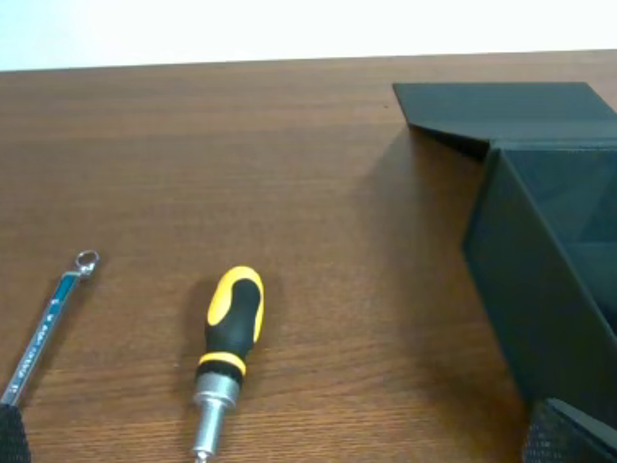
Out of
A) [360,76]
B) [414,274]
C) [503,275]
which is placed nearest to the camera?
[503,275]

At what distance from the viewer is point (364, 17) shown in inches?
22.56

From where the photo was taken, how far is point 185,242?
361 mm

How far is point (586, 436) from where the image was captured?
0.079 m

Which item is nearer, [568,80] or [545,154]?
[545,154]

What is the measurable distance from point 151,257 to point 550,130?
357 millimetres

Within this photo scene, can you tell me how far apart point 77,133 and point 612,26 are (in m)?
0.592

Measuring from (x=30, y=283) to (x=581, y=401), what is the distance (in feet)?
1.020

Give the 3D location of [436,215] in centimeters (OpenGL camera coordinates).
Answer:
(9.3, 1.2, -39.5)

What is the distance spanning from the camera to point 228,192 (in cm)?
40.5

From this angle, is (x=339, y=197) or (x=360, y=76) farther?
(x=360, y=76)

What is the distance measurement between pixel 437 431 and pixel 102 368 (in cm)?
17.9

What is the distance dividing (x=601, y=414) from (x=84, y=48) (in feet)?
1.806

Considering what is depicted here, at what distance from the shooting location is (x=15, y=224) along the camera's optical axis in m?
0.366

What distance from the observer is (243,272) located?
0.995ft

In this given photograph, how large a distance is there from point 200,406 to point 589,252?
27.5 cm

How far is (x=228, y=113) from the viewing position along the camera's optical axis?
0.495 metres

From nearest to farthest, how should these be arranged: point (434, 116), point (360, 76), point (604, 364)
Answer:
point (604, 364)
point (434, 116)
point (360, 76)

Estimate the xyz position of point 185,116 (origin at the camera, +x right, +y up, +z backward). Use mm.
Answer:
(-114, 106, -487)

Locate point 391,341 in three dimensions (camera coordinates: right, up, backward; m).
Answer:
(0.047, -0.063, -0.307)

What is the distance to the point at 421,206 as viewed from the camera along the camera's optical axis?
1.322ft

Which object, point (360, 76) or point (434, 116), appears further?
point (360, 76)

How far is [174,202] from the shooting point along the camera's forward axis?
393mm
